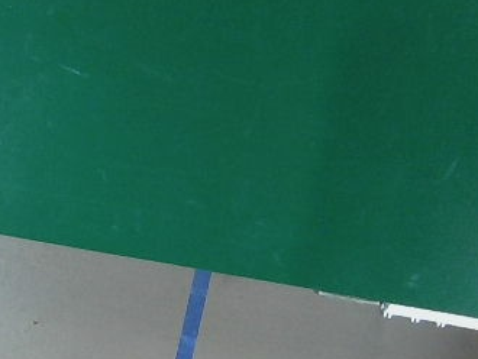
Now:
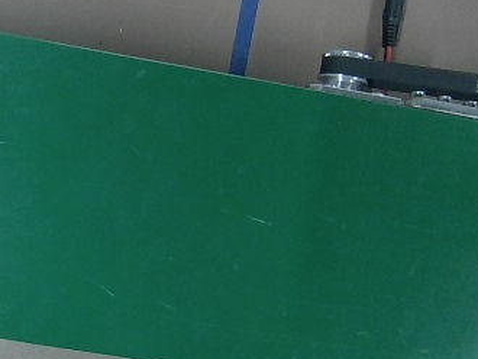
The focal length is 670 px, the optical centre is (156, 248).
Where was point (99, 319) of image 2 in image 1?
[117, 217]
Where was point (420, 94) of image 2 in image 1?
out of view
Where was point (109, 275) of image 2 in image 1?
[129, 171]
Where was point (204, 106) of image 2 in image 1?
out of view
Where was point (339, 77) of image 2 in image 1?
out of view
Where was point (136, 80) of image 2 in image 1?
out of view
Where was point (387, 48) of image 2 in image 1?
out of view
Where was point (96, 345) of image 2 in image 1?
[114, 245]
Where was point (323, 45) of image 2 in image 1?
out of view
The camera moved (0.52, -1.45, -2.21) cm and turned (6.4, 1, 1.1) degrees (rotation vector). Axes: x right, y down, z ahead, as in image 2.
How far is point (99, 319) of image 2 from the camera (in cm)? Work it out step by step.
Match in image 1: (117, 217)
Lens distortion: small
Without the rotation = (117, 217) rotated by (-6.4, -1, -1.1) degrees = (105, 293)
Parallax in y = 293 − 319 = -26 px
Pixels from centre = 293 − 248 = 45 px
Depth = (focal length × move down − pixels from centre × move ahead) ÷ parallax = (670 × (-1.45) − 45 × (-2.21)) ÷ (-26) = (-971.5 − (-99.45)) ÷ (-26) = -872.05 ÷ (-26) = 33.5 cm
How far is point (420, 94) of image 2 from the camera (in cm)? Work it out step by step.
Match in image 1: out of view, so can't triangulate
Estimated depth ≈ 34.8 cm
